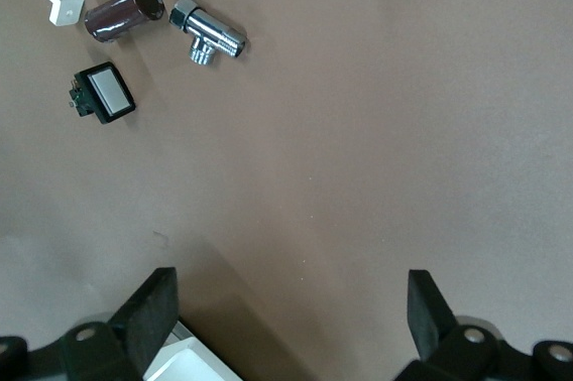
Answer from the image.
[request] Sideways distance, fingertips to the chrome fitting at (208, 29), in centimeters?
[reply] Left by 7.3 centimeters.
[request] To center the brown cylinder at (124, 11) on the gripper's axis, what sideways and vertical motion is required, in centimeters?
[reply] Left by 13.9 centimeters; up by 15.2 centimeters.
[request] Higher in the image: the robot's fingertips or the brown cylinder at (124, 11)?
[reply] The brown cylinder at (124, 11).
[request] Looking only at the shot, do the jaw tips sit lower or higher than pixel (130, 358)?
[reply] Higher.
